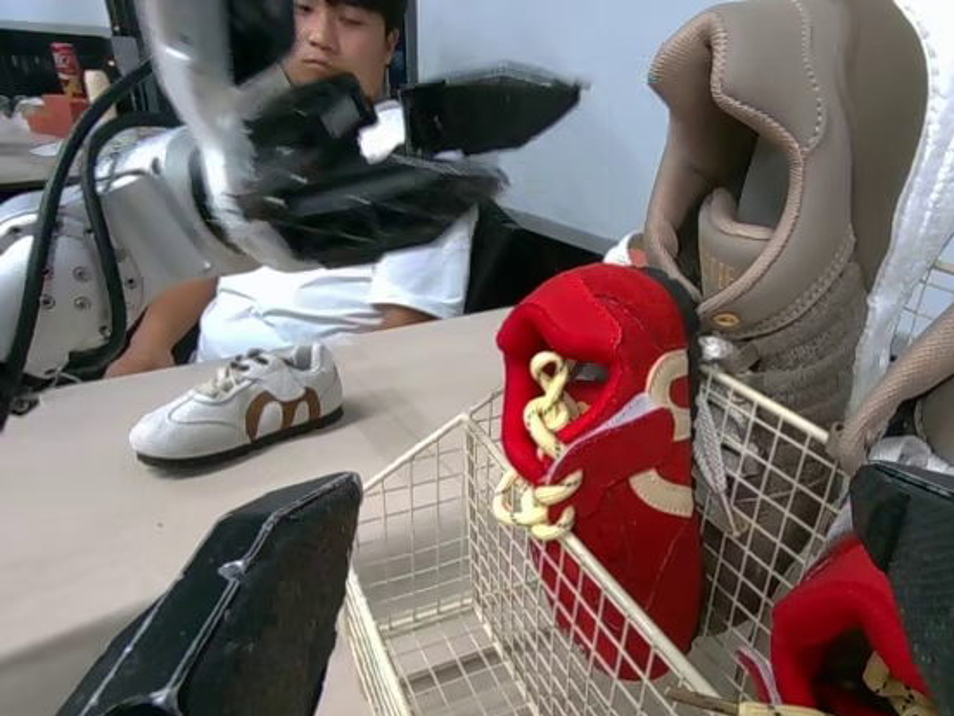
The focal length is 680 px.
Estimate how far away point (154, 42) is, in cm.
20.5
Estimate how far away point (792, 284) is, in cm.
21.1
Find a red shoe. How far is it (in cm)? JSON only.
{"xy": [597, 448], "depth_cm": 21.2}
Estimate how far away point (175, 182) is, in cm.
25.6
